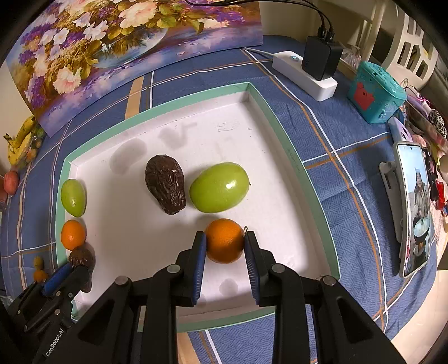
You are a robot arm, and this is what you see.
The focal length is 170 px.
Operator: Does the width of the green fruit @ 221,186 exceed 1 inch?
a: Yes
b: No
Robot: a
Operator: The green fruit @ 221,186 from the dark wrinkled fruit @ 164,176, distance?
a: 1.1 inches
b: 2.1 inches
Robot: b
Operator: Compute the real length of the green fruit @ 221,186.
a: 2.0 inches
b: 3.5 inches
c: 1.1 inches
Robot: a
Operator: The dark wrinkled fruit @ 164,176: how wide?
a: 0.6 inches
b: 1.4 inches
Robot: b
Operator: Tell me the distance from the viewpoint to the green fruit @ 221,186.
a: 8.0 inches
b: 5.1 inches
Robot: b
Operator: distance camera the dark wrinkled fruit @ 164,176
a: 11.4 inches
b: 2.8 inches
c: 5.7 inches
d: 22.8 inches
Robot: c
